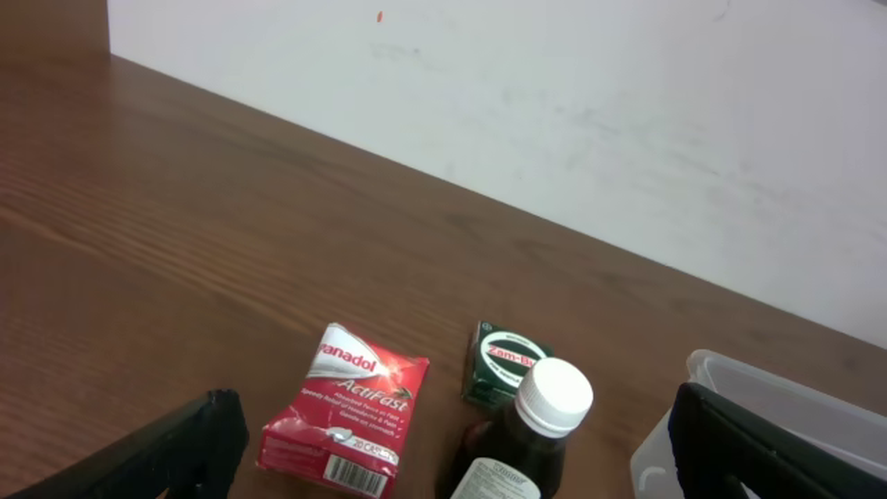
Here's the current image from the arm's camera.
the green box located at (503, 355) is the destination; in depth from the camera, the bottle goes farther
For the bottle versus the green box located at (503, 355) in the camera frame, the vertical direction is down.
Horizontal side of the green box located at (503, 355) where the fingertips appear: left
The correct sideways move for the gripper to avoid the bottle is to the left.
